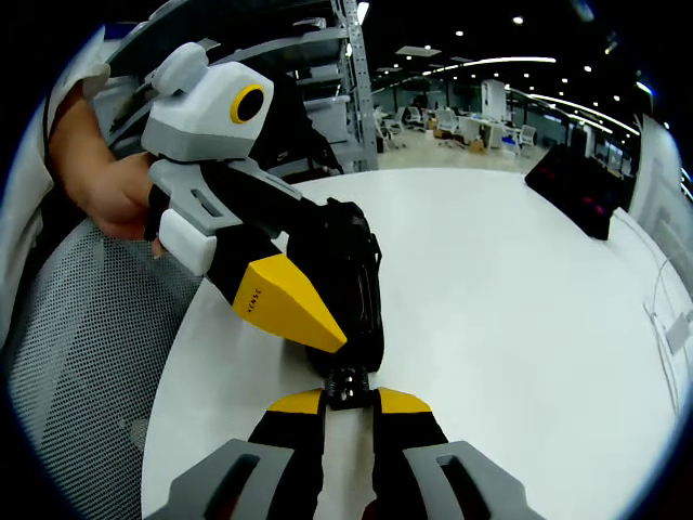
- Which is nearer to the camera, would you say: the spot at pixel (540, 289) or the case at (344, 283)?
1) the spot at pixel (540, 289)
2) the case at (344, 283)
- 2
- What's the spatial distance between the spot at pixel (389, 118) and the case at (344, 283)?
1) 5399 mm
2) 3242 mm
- 1
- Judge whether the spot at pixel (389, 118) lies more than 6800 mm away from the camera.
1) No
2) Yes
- 1
